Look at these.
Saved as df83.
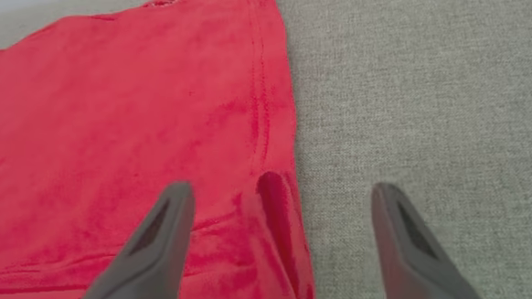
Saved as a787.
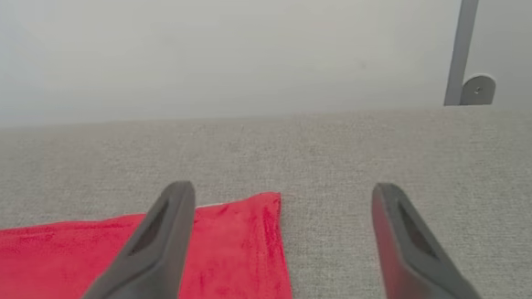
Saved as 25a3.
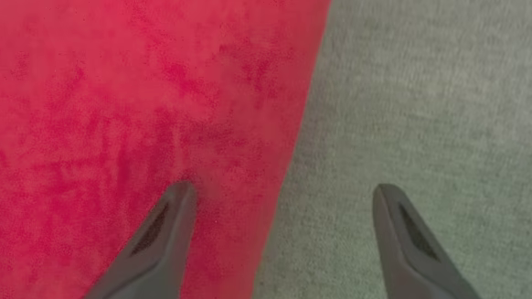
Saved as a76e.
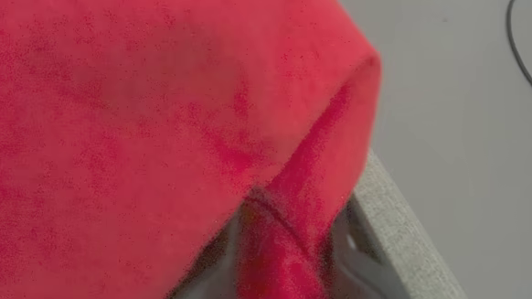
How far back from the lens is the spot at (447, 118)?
The depth of the spot at (447, 118) is 0.609 meters.
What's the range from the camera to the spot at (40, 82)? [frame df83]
The spot at (40, 82) sits 0.255 meters from the camera.
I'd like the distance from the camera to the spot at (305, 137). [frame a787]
The distance from the camera to the spot at (305, 137) is 0.351 meters.
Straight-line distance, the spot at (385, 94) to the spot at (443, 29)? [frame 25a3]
The Euclidean distance from the spot at (385, 94) to the spot at (443, 29) measures 0.028 meters.
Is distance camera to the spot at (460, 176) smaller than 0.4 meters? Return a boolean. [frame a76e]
false
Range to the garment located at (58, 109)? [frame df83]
From the look of it, the garment located at (58, 109) is 0.236 meters from the camera.
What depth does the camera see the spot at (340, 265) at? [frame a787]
The spot at (340, 265) appears at a camera distance of 0.253 meters.
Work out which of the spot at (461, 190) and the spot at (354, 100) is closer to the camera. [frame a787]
Comparing the spot at (461, 190) and the spot at (354, 100), the smaller distance from the camera belongs to the spot at (461, 190).
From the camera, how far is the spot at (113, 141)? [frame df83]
The camera sees the spot at (113, 141) at a depth of 0.212 meters.
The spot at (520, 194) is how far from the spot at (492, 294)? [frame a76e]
Taking depth into account, the spot at (492, 294) and the spot at (520, 194) are 0.141 meters apart.
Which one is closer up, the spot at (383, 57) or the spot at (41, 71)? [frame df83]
Looking at the spot at (383, 57) and the spot at (41, 71), the camera sits closer to the spot at (383, 57).
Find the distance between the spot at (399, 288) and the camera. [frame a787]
Along the camera's viewing axis, the spot at (399, 288) is 0.086 meters out.
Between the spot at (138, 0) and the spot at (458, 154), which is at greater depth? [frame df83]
Looking at the spot at (138, 0) and the spot at (458, 154), the one further back is the spot at (138, 0).
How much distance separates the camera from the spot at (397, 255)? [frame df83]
The camera sees the spot at (397, 255) at a depth of 0.089 meters.
